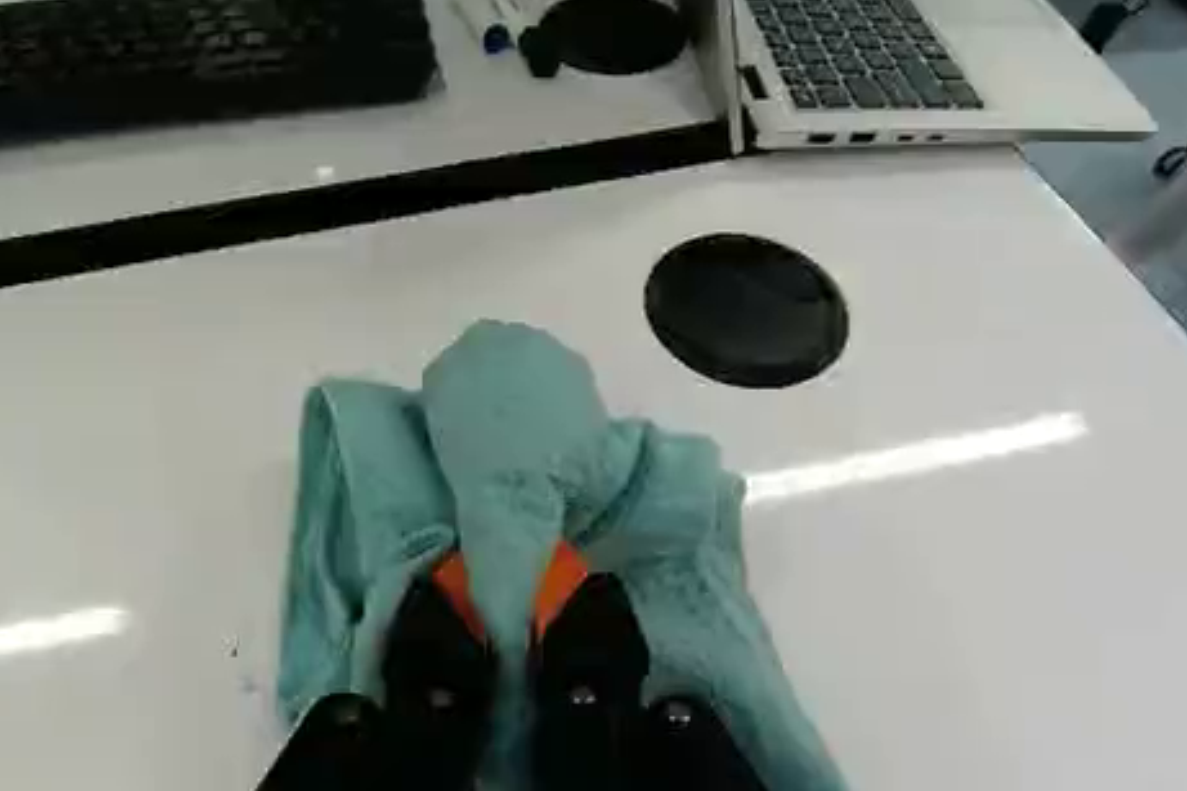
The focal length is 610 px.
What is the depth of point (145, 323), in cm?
27.5
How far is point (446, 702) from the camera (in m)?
0.124
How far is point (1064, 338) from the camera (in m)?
0.270
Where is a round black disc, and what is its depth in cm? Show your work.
Position in the image: (747, 313)
Endpoints: (644, 310), (845, 310)
Size in the image = 845 - 644 = 201 px
True size ≈ 9.1 cm
Depth = focal length · true size / size in the image = 610 · 9.1 / 201 = 27.6 cm
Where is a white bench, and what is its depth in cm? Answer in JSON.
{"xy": [50, 457], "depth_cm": 24.4}
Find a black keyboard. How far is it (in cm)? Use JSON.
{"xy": [50, 76], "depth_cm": 30.9}
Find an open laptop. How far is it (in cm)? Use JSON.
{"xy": [858, 3], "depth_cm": 36.8}
